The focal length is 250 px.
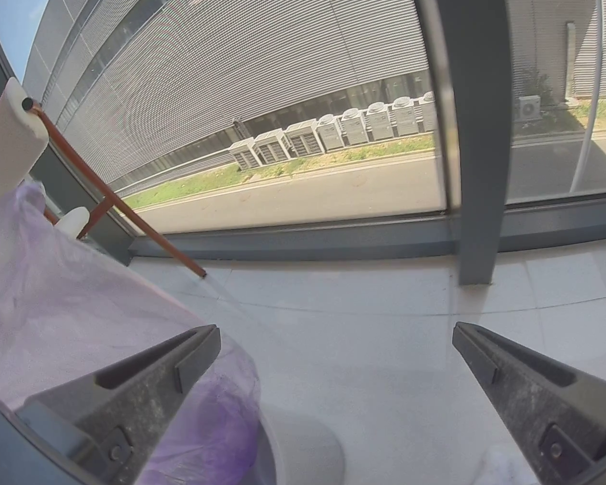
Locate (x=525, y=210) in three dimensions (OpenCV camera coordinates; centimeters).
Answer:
(47.6, -5.5, 40.8)

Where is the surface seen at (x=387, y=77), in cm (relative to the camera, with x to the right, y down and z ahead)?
(13.2, -26.6, 33.5)

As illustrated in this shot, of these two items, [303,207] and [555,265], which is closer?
[555,265]

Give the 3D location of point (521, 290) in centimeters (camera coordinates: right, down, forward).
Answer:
(41.4, 10.7, 37.4)

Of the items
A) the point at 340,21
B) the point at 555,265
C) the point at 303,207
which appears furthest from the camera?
the point at 303,207

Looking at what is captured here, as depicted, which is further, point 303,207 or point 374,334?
point 303,207

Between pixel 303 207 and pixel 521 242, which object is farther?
pixel 303 207

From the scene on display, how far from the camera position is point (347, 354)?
1.576 feet

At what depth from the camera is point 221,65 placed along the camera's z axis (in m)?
0.399

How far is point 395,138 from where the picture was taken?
16.44 inches

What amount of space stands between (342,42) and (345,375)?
58.5 cm

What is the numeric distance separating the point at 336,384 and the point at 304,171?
1.474 ft

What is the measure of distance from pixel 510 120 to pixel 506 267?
357mm

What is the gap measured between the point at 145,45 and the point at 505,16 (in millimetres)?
628

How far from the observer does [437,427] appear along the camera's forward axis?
1.065 ft

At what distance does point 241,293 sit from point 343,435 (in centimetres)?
45.2

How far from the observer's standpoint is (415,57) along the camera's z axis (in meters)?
0.294

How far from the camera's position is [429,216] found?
526mm

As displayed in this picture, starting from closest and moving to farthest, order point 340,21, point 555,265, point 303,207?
1. point 340,21
2. point 555,265
3. point 303,207

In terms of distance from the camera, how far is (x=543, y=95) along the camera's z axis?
253 mm

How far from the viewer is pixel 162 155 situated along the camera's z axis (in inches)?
25.72

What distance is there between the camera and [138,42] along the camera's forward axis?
0.387 meters

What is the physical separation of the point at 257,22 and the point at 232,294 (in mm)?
666
